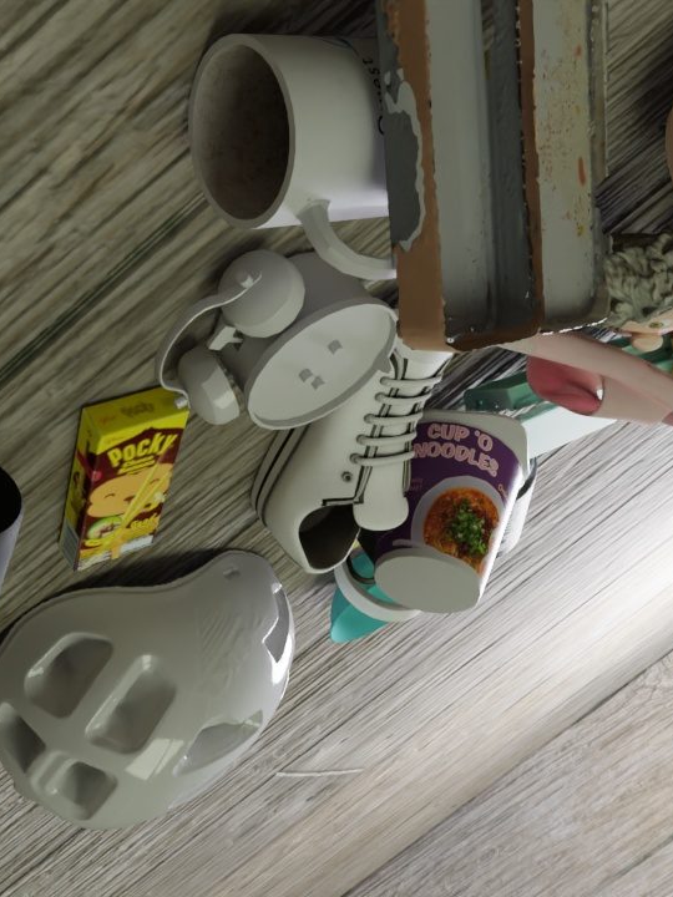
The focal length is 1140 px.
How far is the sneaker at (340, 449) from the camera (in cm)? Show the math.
Opposite edges: (253, 506), (450, 352)
Physical span parallel to the image plane: about 17.8 cm
Apparent span = sqrt((450 - 253)^2 + (506 - 352)^2) = 250 px
Depth = focal length * physical span / apparent span = 1140 * 17.8 / 250 = 81.2 cm
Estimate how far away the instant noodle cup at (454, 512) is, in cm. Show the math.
Opposite edges: (484, 413), (404, 607)
Physical span parallel to the image plane: about 16.2 cm
Apparent span = sqrt((484 - 404)^2 + (607 - 413)^2) = 210 px
Depth = focal length * physical span / apparent span = 1140 * 16.2 / 210 = 87.9 cm
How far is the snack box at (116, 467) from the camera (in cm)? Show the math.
Opposite edges: (139, 390), (105, 561)
Physical span parallel to the image plane: about 11.1 cm
Apparent span = sqrt((139 - 105)^2 + (561 - 390)^2) = 174 px
Depth = focal length * physical span / apparent span = 1140 * 11.1 / 174 = 72.7 cm
